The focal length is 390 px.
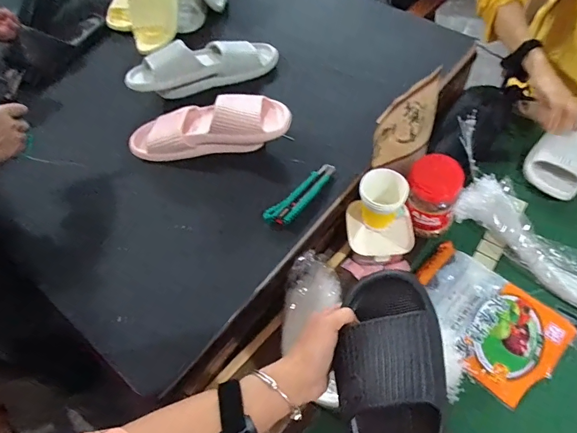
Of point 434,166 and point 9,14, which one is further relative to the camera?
point 9,14

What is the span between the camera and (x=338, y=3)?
3.338ft

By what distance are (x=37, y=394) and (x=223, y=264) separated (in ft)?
2.892

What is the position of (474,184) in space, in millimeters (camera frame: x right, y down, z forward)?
(353, -61, 721)

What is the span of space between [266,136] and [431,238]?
0.356 meters

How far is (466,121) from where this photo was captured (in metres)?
0.766

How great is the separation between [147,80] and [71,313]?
47.2cm

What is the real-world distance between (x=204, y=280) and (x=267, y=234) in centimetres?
17.2

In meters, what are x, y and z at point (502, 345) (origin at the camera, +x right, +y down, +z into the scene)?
(0.334, 0.202, 0.593)

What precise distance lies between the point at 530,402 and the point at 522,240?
0.261 m

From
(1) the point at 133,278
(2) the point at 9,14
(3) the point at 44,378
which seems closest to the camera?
(1) the point at 133,278

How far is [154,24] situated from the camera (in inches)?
38.87

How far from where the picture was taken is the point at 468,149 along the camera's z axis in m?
0.730

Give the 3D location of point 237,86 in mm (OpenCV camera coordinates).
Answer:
(-110, -284, 871)

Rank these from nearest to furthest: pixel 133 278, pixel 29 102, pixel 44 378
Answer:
pixel 133 278 < pixel 29 102 < pixel 44 378

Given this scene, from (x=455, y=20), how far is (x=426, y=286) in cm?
202.0

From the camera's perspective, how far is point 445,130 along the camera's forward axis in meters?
0.788

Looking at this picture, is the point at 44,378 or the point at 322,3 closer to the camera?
the point at 322,3

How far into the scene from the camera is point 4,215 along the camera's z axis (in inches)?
28.16

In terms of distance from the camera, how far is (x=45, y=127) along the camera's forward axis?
2.635ft

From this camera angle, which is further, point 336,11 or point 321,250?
point 336,11

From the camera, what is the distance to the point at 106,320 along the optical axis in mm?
720

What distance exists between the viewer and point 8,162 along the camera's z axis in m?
0.706
